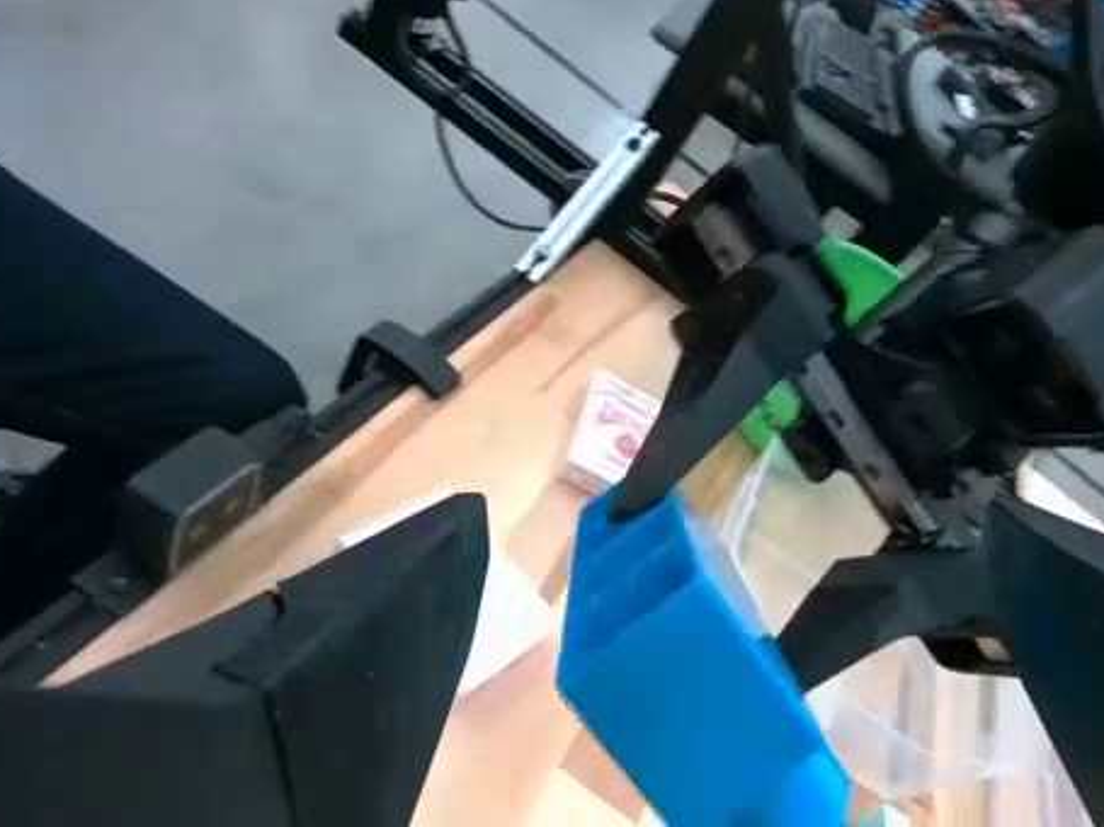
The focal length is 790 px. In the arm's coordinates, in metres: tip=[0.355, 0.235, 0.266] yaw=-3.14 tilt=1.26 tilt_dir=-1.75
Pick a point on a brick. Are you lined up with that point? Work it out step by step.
Brick: pixel (678, 660)
Where the gripper would land if it went straight down: (605, 662)
Gap right in the picture ≈ 0.011 m
Gap up in the picture ≈ 0.001 m
Picture right, in the arm's axes = (cos(yaw), sin(yaw)) = (cos(-3.14), sin(-3.14)) = (-1.000, -0.002)
Picture up, in the arm's axes = (-sin(yaw), cos(yaw)) = (0.002, -1.000)
Move = gap right × picture right + gap up × picture up = 0.011 × (-1.000, -0.002) + 0.001 × (0.002, -1.000) = (-0.011, -0.001) m
Goal = tip + move = (0.355, 0.235) + (-0.011, -0.001) = (0.344, 0.234) m
Distance to move = √((-0.011)² + (-0.001)²) = 0.011 m
Lined up (within 0.02 m)? 0.011 < 0.02, so yes
